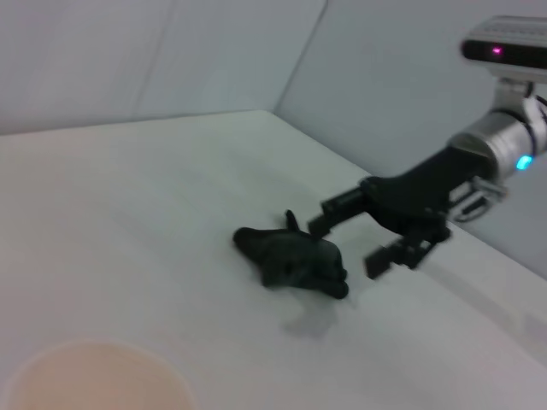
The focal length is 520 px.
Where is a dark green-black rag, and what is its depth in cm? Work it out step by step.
Position in the image: (295, 260)
Edges: (250, 228), (343, 298)
Size in pixels = √((343 - 250)² + (298 - 228)²) = 116 px
True size ≈ 11.0 cm
Distance from the camera = focal length × true size / size in pixels = 520 × 11.0 / 116 = 49.3 cm
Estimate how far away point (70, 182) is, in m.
0.46
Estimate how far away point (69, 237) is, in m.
0.40
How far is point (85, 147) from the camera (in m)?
0.53
